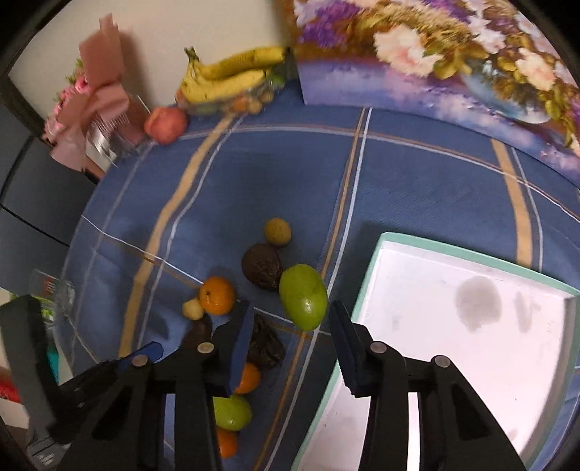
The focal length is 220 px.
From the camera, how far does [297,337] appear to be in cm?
17.8

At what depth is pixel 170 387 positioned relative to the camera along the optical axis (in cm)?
6.1

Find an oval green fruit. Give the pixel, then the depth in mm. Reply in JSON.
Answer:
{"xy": [302, 295], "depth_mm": 158}

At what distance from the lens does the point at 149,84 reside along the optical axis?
1.191ft

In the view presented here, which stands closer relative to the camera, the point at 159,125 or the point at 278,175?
the point at 278,175

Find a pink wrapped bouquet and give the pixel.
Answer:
[91, 105]

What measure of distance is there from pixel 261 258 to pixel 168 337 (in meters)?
0.146

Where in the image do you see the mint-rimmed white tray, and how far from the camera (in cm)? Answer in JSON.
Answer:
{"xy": [373, 261], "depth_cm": 15.4}

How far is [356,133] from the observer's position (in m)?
0.237

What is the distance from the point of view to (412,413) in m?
0.124

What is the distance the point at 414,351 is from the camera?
0.145m

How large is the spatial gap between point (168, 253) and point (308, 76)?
0.306 m

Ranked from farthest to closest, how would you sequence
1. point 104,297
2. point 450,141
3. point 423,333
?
point 104,297 > point 450,141 > point 423,333

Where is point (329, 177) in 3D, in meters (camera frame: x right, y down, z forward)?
(0.043, -0.075, 0.223)

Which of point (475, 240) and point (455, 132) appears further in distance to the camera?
point (455, 132)

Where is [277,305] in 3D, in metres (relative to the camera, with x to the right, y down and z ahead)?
(-0.010, 0.050, 0.192)

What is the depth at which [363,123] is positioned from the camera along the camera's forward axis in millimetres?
241

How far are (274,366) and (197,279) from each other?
121 millimetres

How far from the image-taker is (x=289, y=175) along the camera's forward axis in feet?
0.779
